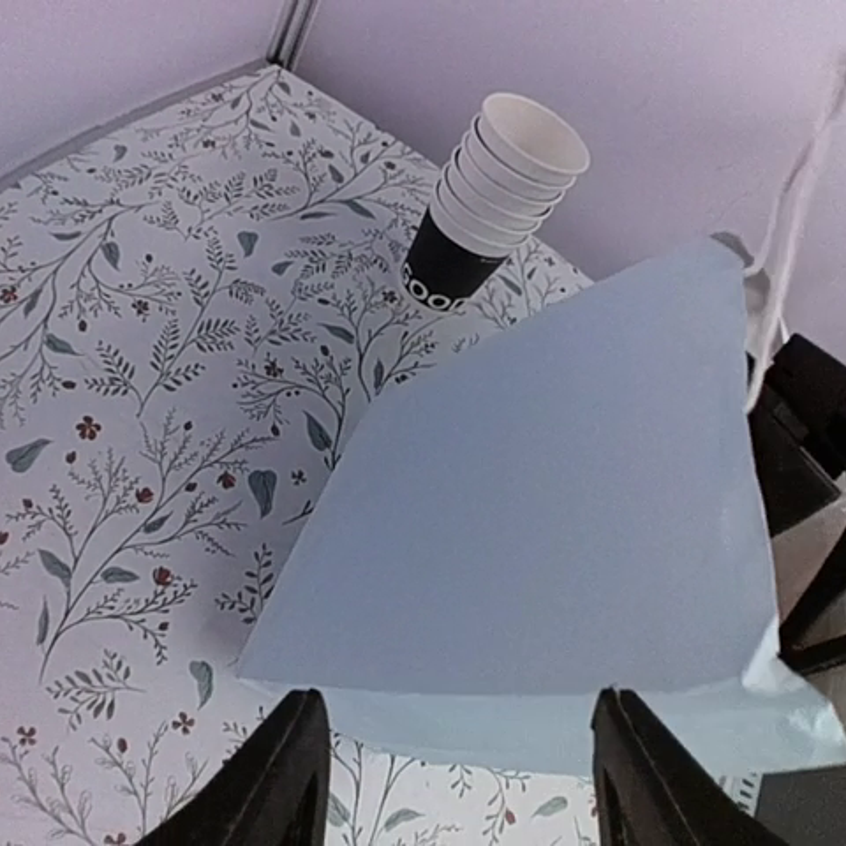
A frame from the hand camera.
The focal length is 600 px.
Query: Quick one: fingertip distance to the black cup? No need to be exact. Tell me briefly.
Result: I'd put it at 42 centimeters.
